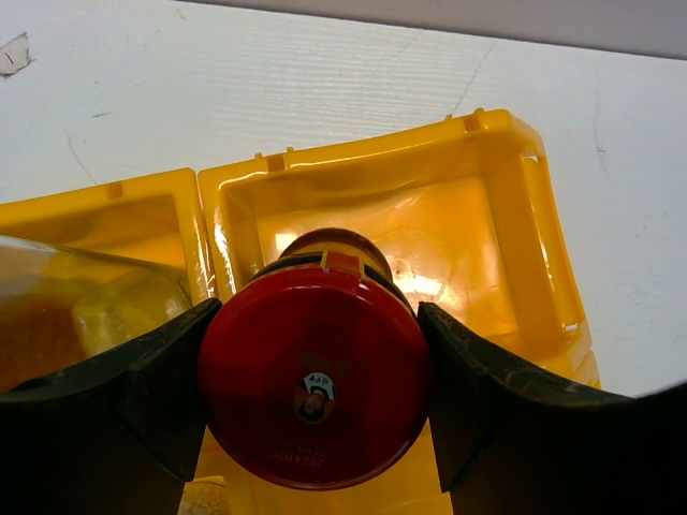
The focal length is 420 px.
Prompt: distance from camera to the red-lidded jar at (x=313, y=392) in inches?
Response: 4.1 inches

